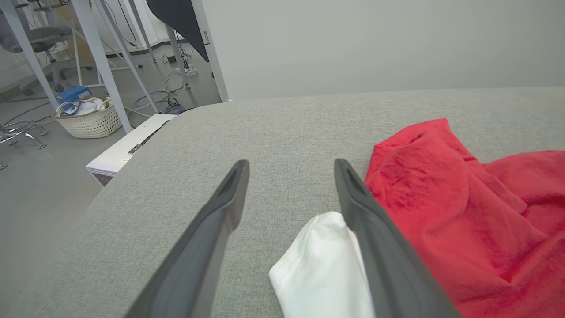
In this picture, how far from the camera is the surface at [324, 65]?
approx. 62.4 centimeters
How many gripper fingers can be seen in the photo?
There are two gripper fingers.
The wicker basket at pixel [88, 119] and the surface at [486, 14]: distance?
approx. 158.7 centimeters
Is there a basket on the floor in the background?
Yes, there is a basket on the floor in the background.
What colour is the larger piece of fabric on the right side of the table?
Bright red
